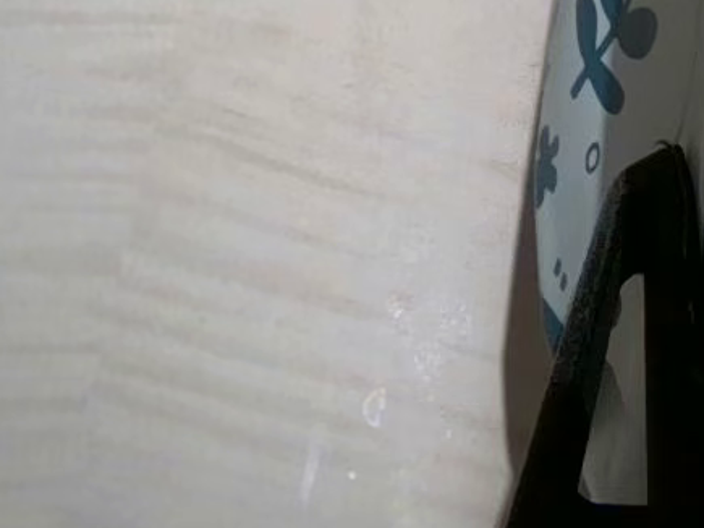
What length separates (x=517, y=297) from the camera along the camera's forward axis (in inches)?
11.24

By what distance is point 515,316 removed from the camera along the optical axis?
28.4 cm

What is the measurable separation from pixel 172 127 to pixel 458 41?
8.3cm

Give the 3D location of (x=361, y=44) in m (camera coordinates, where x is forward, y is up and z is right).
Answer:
(0.306, 0.063, 0.004)

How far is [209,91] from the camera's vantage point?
305 millimetres

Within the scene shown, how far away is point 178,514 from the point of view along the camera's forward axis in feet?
0.908

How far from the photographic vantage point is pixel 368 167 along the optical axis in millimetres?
297

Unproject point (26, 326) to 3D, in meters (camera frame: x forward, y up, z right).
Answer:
(0.291, -0.015, -0.079)

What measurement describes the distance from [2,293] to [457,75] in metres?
0.133

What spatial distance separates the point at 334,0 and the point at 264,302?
0.297 feet

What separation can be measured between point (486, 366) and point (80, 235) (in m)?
0.112

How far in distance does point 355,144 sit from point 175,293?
6.2 centimetres

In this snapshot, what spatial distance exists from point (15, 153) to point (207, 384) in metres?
0.082

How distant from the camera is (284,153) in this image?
0.299m

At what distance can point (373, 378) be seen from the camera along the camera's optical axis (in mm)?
282

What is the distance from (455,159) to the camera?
29.6cm

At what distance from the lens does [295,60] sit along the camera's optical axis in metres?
0.306

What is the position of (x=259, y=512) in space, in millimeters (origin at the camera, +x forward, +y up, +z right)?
(275, -62, -21)
